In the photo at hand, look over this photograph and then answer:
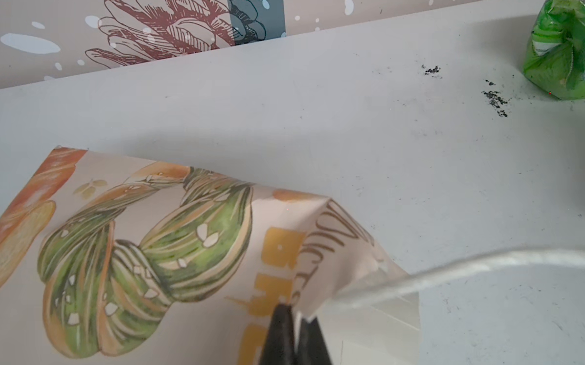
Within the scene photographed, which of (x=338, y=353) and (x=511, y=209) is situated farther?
(x=511, y=209)

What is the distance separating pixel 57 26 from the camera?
429 millimetres

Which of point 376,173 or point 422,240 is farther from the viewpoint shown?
point 376,173

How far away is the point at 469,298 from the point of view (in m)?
0.315

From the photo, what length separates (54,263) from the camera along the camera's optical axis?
0.490 feet

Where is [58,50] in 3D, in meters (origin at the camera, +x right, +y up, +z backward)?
(-0.337, 0.179, -0.454)

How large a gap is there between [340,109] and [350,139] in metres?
0.048

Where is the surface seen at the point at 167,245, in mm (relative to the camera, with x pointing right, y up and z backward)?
(-51, -23, -140)

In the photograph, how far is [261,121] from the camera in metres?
0.422

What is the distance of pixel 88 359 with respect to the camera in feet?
0.408

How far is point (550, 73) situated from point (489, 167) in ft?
0.498

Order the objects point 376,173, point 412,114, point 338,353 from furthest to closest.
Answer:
point 412,114
point 376,173
point 338,353

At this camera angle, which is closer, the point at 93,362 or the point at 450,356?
the point at 93,362

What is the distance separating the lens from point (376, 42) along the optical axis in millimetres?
507

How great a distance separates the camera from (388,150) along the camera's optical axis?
396 mm

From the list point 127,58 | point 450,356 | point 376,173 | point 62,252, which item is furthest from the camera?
point 127,58

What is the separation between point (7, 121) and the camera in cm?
42.5

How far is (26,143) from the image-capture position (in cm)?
40.6

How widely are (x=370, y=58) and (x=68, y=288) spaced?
0.459m

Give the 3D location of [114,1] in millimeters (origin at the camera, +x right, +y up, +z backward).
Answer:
(-246, 234, -425)

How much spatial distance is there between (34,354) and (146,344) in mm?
43

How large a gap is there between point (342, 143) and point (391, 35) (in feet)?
0.771
